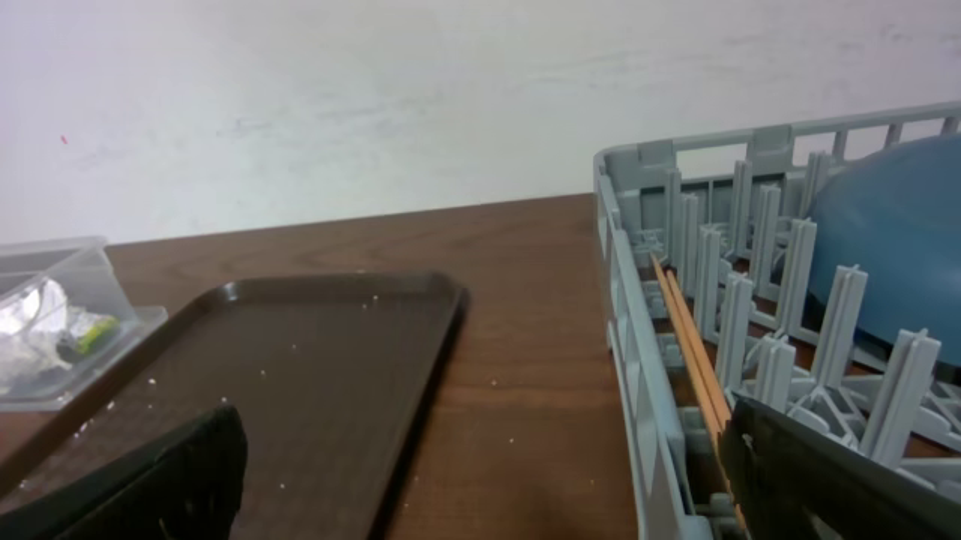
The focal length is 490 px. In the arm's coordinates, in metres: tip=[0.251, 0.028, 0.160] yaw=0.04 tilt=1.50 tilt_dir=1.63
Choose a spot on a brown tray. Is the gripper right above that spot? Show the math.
Brown tray: pixel (311, 350)
Where the gripper would land: below the picture
Gap right in the picture ≈ -0.179 m
Gap up in the picture ≈ 0.266 m
Picture right, in the arm's axes = (cos(yaw), sin(yaw)) = (cos(0.04), sin(0.04)) = (0.999, 0.040)
Picture up, in the arm's axes = (-sin(yaw), cos(yaw)) = (-0.040, 0.999)
Move = gap right * picture right + gap up * picture up = -0.179 * (0.999, 0.040) + 0.266 * (-0.040, 0.999) = (-0.189, 0.259) m
New position = tip + move = (0.251, 0.028) + (-0.189, 0.259) = (0.062, 0.287) m
Distance to move = sqrt((-0.189)^2 + 0.259^2) = 0.321 m
Lined up (within 0.02 m)? 0.321 >= 0.02, so no
